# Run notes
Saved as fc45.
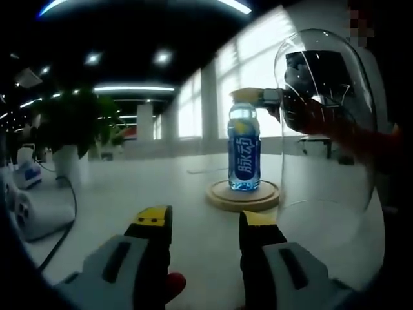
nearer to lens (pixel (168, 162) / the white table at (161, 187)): the white table at (161, 187)
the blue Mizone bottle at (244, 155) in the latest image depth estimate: 26 cm
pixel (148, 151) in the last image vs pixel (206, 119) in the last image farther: pixel (206, 119) in the last image
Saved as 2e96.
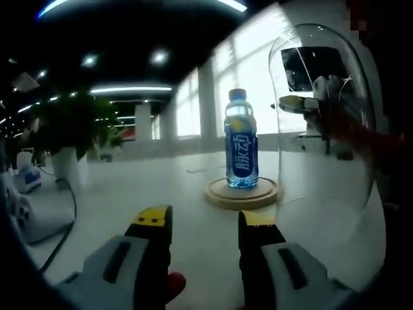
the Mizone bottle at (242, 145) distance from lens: 26 cm
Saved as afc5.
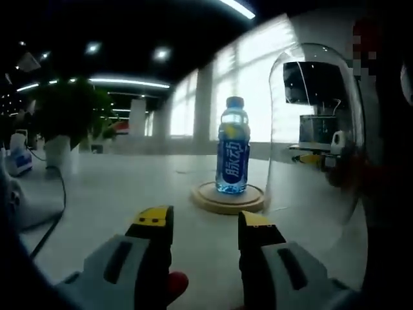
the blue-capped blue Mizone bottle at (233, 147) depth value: 27 cm
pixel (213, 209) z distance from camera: 23 cm
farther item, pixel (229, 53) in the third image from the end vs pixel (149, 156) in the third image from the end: pixel (229, 53) in the third image from the end
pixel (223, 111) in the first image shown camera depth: 250 cm
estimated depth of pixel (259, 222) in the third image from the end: 8 cm
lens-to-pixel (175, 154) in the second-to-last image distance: 118 cm
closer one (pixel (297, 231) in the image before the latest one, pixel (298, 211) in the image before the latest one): pixel (297, 231) in the image before the latest one
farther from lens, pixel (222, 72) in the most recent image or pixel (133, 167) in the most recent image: pixel (222, 72) in the most recent image
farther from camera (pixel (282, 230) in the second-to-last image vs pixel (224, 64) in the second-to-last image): pixel (224, 64) in the second-to-last image
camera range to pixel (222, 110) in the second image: 247 cm
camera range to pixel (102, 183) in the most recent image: 29 cm
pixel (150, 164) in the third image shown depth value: 66 cm
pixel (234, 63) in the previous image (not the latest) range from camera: 199 cm
